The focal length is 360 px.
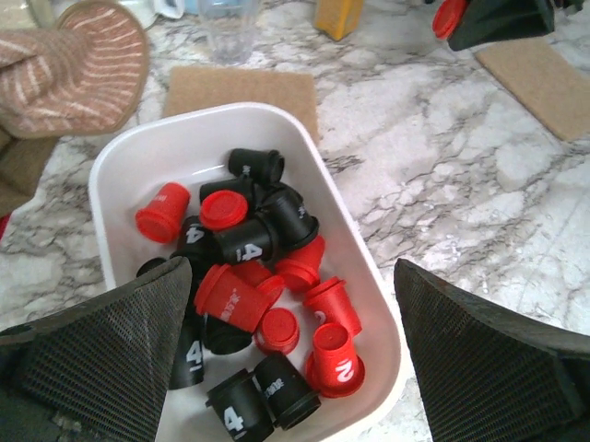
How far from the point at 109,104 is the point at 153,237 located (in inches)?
5.85

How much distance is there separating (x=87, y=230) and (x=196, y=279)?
116mm

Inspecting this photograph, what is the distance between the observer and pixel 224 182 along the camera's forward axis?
293 mm

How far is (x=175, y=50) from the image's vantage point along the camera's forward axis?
0.397 m

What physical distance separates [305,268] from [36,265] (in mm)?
212

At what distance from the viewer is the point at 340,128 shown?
1.216 ft

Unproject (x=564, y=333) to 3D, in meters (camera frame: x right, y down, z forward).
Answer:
(0.057, 0.024, 0.076)

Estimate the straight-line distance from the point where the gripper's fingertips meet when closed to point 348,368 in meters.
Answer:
0.119

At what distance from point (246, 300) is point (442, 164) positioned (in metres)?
0.250

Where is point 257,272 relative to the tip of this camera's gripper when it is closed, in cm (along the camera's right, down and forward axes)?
(-2.1, 1.8, 11.1)

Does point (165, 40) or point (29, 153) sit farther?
point (165, 40)

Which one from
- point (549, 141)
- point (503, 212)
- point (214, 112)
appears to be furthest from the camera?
point (549, 141)

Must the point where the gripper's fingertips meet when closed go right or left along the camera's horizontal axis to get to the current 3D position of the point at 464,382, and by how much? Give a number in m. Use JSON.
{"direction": "right", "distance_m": 0.048}

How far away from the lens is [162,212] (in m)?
0.273

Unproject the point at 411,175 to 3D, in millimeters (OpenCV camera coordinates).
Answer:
(115, -46, 353)

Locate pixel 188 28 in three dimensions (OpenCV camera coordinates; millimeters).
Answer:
(-123, -225, 414)

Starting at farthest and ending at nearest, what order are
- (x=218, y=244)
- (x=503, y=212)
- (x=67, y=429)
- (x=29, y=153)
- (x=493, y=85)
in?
(x=493, y=85), (x=503, y=212), (x=29, y=153), (x=218, y=244), (x=67, y=429)

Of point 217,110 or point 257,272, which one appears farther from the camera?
point 217,110

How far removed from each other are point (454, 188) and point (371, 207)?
0.089 m

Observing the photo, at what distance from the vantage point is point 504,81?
41.7cm

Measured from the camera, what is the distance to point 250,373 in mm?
238

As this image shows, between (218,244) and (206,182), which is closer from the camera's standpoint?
(218,244)

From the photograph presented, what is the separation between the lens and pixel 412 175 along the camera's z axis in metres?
0.353

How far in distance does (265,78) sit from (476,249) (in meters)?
0.267

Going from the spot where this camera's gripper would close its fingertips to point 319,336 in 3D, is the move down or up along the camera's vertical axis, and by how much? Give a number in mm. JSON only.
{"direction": "down", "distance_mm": 57}

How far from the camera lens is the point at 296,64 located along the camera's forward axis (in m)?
0.405

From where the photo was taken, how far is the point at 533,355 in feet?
0.204
